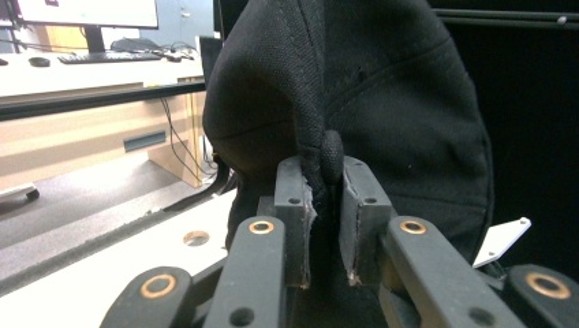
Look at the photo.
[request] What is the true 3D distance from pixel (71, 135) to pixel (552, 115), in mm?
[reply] About 1748 mm, straight-line.
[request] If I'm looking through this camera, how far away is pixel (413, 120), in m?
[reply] 0.153 m.
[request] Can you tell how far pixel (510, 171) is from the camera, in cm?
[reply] It's about 103.7 cm away.
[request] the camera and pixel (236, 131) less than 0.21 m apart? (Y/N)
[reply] Y.
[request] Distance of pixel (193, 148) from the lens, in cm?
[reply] 169.0 cm from the camera.
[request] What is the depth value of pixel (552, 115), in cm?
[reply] Close to 92.0 cm.
